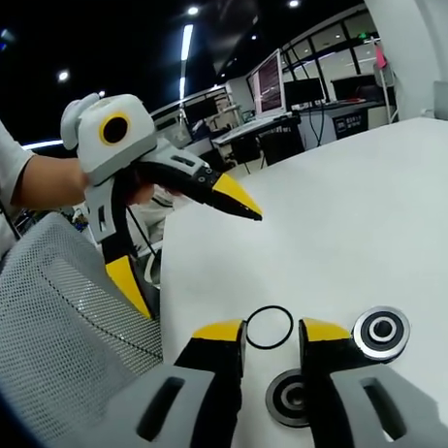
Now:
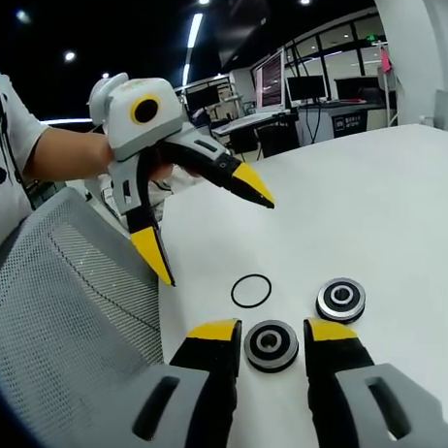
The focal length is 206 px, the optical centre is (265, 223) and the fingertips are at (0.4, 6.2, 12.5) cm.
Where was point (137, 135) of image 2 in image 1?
[109, 156]
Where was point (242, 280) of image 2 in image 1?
[257, 314]
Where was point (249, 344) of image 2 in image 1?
[272, 399]
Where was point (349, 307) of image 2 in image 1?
[391, 345]
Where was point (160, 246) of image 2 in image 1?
[136, 277]
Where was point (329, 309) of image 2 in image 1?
[368, 349]
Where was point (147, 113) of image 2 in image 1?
[117, 133]
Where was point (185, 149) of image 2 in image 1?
[162, 167]
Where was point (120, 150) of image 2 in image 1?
[94, 174]
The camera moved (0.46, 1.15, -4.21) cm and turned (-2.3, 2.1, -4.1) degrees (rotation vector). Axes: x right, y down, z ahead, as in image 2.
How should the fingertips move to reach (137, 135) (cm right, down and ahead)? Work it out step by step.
Same point in image 1: (109, 156)
Lens distortion: too large to triangulate
Depth by eye ≈ 14.1 cm
Right of the camera ≈ -11.1 cm
Down from the camera ≈ -7.6 cm
Offset = (right, down, depth) − fingertips = (-11.1, -7.6, 14.1) − (0.4, 6.2, 12.5) = (-11.5, -13.8, 1.6) cm
Between the fingers? no
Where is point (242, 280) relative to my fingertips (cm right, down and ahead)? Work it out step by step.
Same point in image 1: (257, 314)
Lens distortion: too large to triangulate
Depth by eye ≈ 22.0 cm
Right of the camera ≈ -2.4 cm
Down from the camera ≈ 6.3 cm
Offset = (right, down, depth) − fingertips = (-2.4, 6.3, 22.0) − (0.4, 6.2, 12.5) = (-2.8, 0.1, 9.5) cm
Between the fingers? no
